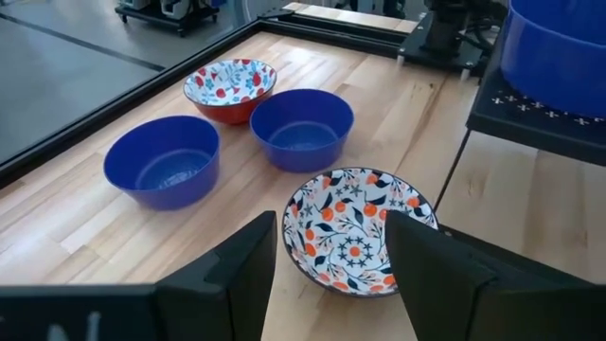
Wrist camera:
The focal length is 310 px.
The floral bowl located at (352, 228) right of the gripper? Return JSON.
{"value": true}
